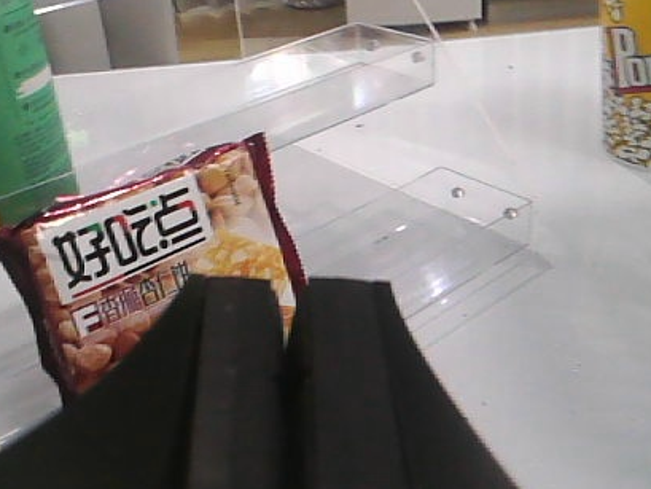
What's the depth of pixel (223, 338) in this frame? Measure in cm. 9.8 cm
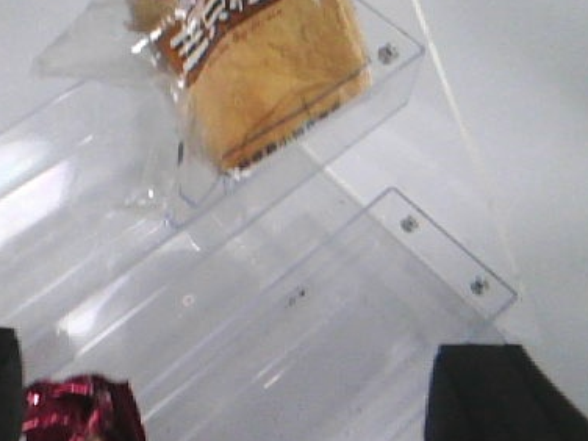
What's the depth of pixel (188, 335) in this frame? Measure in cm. 37.8 cm
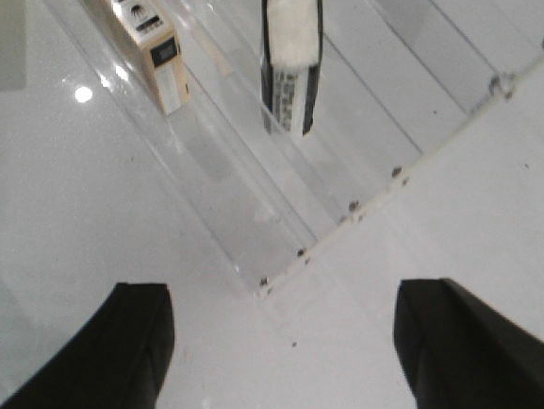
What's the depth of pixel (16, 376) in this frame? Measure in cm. 29.1 cm
